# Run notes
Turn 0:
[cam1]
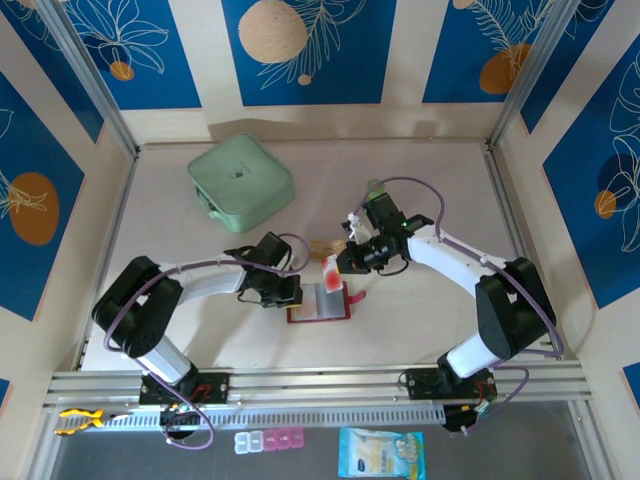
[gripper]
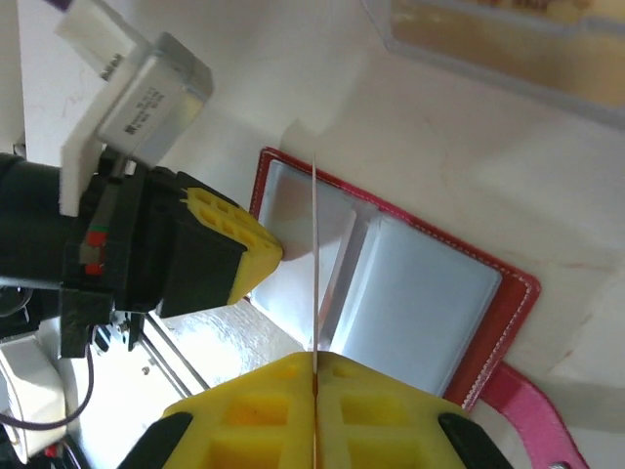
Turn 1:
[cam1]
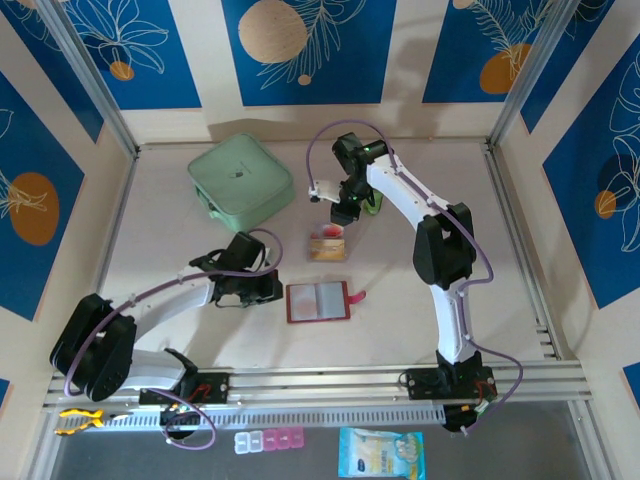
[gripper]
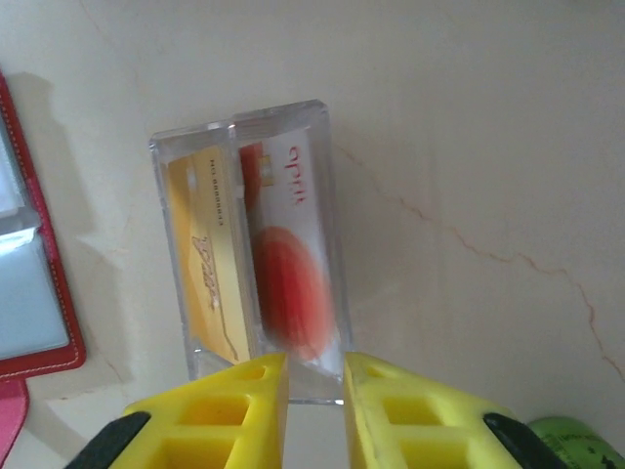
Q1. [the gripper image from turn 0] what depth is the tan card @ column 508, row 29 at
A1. It's about 0.123 m away.

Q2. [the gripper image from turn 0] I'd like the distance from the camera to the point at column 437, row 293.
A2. About 0.162 m.

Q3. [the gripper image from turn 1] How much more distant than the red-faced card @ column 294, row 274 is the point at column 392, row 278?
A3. It's 0.053 m deeper.

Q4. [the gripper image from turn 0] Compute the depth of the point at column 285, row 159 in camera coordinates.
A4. About 0.216 m.

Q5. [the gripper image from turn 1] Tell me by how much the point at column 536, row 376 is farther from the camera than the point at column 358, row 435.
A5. Something like 0.124 m.

